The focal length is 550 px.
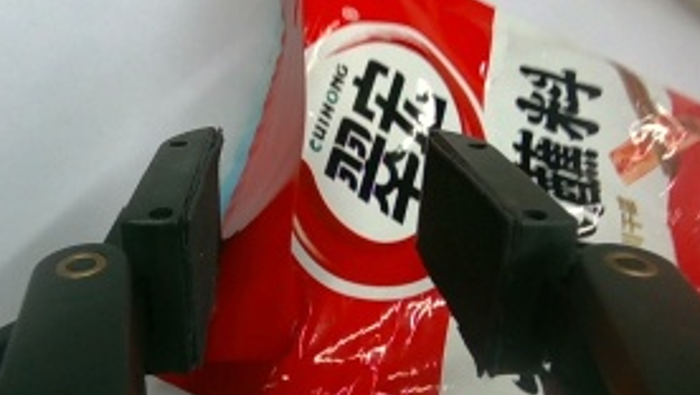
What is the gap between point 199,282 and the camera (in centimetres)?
8.1

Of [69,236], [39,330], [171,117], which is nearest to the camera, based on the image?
[39,330]

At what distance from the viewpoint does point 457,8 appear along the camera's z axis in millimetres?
190

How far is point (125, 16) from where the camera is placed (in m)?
0.141

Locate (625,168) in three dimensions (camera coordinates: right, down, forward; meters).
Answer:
(0.081, -0.009, 0.174)

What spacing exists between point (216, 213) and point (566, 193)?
10.7cm

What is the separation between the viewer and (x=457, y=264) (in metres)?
0.098

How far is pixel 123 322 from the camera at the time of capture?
0.198 ft

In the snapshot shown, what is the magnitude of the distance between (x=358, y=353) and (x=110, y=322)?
7.1 centimetres

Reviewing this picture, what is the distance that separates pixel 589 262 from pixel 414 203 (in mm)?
70

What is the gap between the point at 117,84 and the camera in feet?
0.430

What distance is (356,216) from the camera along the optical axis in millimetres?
138

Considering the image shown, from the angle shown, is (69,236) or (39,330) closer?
(39,330)

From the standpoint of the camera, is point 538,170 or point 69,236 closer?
point 69,236

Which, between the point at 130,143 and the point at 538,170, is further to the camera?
the point at 538,170

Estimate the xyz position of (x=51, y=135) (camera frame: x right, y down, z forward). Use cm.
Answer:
(-6.8, -1.4, 11.9)

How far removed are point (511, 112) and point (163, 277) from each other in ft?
0.425

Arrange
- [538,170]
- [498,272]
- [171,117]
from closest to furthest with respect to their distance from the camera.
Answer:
[498,272], [171,117], [538,170]

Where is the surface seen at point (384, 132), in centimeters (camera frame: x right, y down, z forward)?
(0.9, -1.8, 15.3)

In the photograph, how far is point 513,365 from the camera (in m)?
0.089

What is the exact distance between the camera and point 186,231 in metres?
0.075

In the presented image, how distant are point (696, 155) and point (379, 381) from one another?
0.124 meters

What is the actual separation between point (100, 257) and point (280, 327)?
0.166 feet
